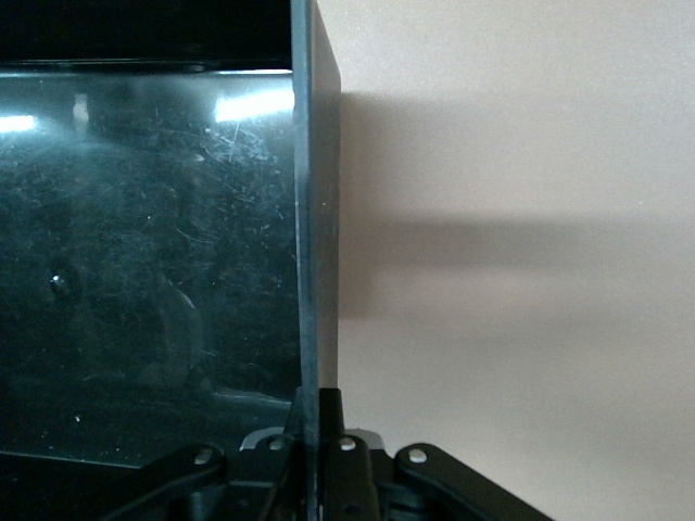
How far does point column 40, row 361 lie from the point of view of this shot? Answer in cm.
23.3 centimeters

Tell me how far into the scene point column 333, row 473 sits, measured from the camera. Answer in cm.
10.4 centimeters

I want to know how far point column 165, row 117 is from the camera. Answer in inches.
7.6 inches

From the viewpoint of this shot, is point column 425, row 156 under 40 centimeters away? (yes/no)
yes

